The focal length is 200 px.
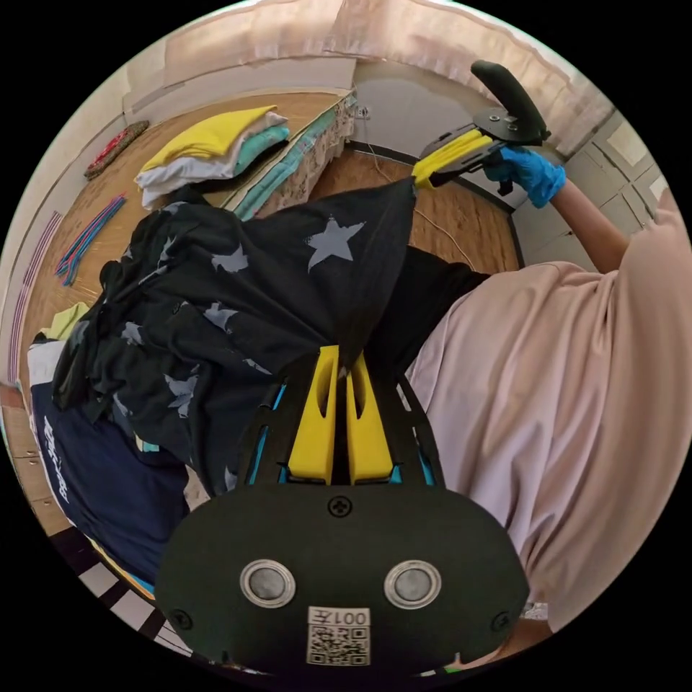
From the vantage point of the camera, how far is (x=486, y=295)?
16.2 cm

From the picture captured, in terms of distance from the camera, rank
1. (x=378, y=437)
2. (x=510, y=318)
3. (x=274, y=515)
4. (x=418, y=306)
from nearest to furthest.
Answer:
1. (x=274, y=515)
2. (x=378, y=437)
3. (x=510, y=318)
4. (x=418, y=306)

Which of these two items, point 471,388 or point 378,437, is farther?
point 471,388

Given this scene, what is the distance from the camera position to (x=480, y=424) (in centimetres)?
11.5

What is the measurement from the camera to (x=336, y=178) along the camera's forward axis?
1005mm

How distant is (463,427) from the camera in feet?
0.41

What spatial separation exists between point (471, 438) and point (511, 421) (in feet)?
0.10

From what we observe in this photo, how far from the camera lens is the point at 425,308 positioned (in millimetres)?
199

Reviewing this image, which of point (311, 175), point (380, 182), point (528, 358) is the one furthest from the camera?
point (380, 182)

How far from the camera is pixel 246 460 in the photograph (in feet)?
0.20

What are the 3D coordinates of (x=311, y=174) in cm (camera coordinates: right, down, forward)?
(-15.0, -68.3, 60.1)

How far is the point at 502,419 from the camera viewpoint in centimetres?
10.3

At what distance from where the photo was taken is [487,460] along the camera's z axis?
99 millimetres

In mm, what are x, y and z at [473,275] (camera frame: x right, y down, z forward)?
(150, -92, 210)

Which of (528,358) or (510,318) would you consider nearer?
(528,358)

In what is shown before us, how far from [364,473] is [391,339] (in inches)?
6.16

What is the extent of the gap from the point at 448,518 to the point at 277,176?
2.112 ft

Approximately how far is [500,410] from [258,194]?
0.57 metres

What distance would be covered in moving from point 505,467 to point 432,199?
1.57 metres

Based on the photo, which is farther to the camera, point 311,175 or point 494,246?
point 494,246

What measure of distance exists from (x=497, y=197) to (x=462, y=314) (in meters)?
1.95

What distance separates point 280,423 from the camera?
0.244 ft

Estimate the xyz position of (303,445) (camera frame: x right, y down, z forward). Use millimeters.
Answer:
(-17, 34, 68)
